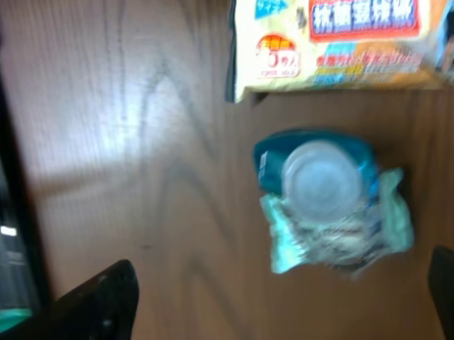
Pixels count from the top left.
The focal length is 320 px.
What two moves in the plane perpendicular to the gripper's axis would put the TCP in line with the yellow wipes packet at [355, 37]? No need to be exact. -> 61 millimeters to the right, 58 millimeters up
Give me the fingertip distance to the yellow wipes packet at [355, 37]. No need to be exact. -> 206 millimeters
